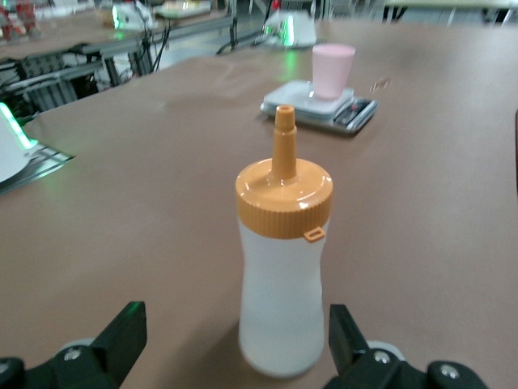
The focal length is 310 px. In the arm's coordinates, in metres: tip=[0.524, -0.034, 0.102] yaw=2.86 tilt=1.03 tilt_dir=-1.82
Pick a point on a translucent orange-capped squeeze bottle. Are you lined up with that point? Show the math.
Translucent orange-capped squeeze bottle: at (285, 190)
Where the gripper would land if lowered vertically: below the picture
Offset right in the picture ≈ 0.026 m
Offset up in the picture ≈ 0.033 m
Picture right, in the arm's axes = (cos(yaw), sin(yaw)) = (cos(2.86), sin(2.86)) = (-0.961, 0.278)
Picture up, in the arm's axes = (-sin(yaw), cos(yaw)) = (-0.278, -0.961)
Move = offset right × picture right + offset up × picture up = 0.026 × (-0.961, 0.278) + 0.033 × (-0.278, -0.961) = (-0.034, -0.024) m
New position = tip + move = (0.524, -0.034) + (-0.034, -0.024) = (0.490, -0.058) m
Length of the move = √((-0.034)² + (-0.024)²) = 0.042 m
Lined up (within 0.02 m)? 0.042 ≥ 0.02, so no
